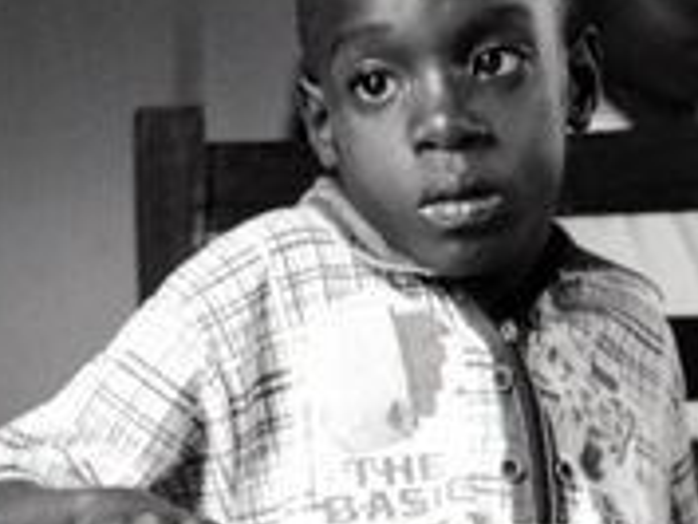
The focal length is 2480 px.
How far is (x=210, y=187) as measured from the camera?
157 centimetres

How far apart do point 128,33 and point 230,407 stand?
3.38 ft

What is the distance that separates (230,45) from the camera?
226cm

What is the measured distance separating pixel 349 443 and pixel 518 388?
0.09 m

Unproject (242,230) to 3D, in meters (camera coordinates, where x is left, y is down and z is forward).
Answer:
(0.06, -0.02, 1.32)

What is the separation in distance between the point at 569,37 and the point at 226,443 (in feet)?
0.94

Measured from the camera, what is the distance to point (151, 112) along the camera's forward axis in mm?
1577

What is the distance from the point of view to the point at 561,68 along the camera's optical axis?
50.8 inches

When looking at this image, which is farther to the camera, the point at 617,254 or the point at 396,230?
the point at 617,254

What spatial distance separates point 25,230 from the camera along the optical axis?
223 cm

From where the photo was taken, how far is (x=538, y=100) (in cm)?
125

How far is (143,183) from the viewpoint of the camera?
156 cm

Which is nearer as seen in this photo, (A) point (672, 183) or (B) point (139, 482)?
(B) point (139, 482)

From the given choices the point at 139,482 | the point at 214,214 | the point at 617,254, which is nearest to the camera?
the point at 139,482

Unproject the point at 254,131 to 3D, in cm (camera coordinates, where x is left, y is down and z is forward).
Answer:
(9, -12, 225)

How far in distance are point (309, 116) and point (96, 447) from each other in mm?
227

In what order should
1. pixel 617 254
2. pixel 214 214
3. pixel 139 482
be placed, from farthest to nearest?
pixel 617 254 > pixel 214 214 > pixel 139 482

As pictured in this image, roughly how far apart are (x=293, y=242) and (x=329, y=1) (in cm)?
13

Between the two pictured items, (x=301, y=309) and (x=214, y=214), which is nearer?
(x=301, y=309)

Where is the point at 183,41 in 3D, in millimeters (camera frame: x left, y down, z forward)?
(150, -200, 2252)

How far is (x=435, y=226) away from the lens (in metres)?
1.25

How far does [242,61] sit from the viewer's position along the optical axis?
2.26 m

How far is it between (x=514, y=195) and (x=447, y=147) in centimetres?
4
